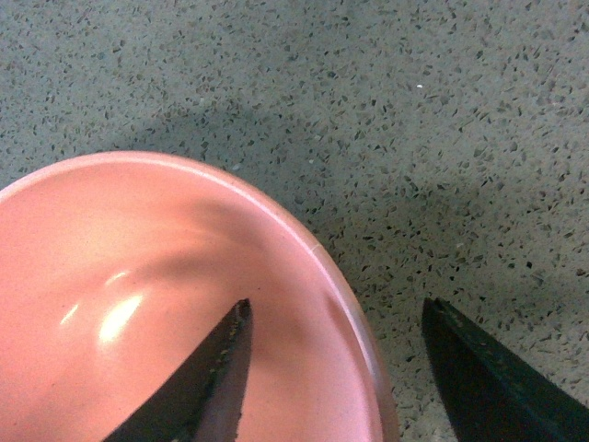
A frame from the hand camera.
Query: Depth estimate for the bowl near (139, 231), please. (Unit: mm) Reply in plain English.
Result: The distance from the camera to the bowl near (139, 231) is 122 mm.
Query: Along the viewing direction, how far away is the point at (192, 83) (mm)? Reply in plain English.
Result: The distance from the camera to the point at (192, 83) comes out to 150 mm.
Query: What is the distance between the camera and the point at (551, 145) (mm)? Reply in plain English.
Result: The distance from the camera to the point at (551, 145) is 118 mm.
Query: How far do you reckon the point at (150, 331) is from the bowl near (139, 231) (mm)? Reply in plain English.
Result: The distance of the point at (150, 331) from the bowl near (139, 231) is about 40 mm.
